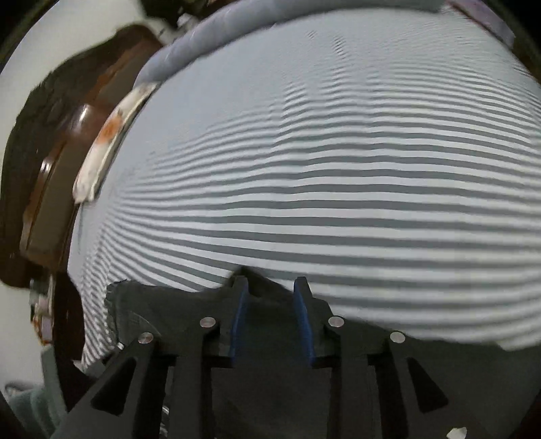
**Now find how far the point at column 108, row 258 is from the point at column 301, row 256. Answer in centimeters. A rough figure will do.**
45 cm.

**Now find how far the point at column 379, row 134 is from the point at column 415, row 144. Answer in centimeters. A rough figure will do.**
4 cm.

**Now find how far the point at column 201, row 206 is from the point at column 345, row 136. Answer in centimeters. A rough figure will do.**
21 cm.

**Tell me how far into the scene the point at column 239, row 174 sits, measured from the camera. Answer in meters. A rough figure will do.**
0.26 m.

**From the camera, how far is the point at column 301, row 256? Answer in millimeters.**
192 mm.

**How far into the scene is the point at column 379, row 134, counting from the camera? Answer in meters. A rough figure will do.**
0.19 m.

